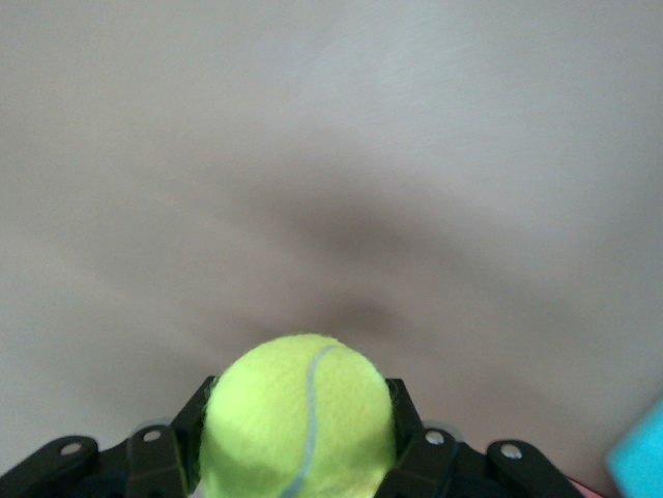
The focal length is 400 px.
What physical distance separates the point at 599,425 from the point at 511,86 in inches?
8.41

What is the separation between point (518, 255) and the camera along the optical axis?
22.5 cm

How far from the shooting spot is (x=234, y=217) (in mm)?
236

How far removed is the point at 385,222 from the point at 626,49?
14.3 centimetres

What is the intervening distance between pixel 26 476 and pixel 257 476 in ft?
0.184

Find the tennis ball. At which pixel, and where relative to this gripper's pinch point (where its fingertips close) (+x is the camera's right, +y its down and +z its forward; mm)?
(301, 416), offset (1, -10, -45)

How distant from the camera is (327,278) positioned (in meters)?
0.241

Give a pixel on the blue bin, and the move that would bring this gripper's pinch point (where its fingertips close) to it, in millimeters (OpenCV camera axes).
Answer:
(640, 459), offset (194, 65, 74)

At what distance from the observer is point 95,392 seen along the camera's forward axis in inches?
11.13

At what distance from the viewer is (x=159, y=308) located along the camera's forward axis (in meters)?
0.258

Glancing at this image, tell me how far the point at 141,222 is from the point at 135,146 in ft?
0.147

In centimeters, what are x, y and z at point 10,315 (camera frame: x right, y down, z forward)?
(-22.1, 4.5, 27.1)

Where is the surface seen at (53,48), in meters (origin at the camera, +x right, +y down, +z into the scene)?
(-0.154, -0.111, 0.218)

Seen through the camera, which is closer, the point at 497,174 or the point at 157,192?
the point at 497,174

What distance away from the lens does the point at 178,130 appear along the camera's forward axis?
224mm

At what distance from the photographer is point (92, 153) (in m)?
0.233

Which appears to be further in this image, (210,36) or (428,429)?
(210,36)

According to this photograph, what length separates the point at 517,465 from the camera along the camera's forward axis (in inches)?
3.88

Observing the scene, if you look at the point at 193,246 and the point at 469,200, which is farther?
the point at 193,246
